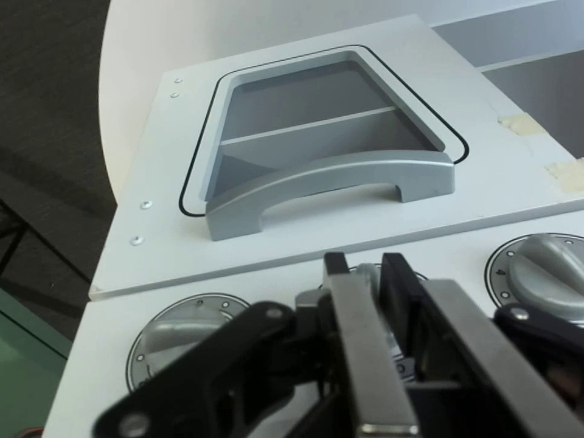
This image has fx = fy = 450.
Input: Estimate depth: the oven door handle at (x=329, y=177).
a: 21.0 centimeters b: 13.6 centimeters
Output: a
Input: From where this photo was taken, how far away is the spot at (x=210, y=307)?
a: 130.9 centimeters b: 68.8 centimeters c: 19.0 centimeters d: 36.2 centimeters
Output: c
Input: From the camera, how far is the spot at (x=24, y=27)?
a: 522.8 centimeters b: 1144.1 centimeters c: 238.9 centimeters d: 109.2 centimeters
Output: d
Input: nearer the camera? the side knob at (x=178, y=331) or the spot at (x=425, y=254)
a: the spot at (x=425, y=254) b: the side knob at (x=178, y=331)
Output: b
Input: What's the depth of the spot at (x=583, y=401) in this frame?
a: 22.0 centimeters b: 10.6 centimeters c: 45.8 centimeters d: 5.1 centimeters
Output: b
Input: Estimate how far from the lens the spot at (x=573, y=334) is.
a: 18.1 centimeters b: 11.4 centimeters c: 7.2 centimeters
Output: b
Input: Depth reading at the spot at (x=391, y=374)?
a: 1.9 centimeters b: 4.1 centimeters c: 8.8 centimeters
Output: c
